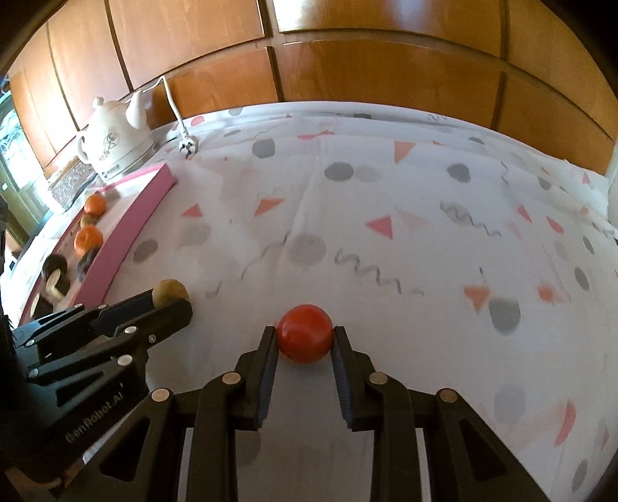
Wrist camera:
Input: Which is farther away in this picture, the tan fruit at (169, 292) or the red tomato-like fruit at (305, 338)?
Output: The tan fruit
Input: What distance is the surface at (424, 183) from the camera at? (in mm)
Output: About 207mm
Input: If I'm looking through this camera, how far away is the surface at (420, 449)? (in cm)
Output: About 8.3cm
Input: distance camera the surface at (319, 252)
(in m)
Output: About 0.173m
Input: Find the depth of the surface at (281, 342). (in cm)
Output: About 11.0cm
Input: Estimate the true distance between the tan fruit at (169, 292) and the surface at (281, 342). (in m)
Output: About 0.082m
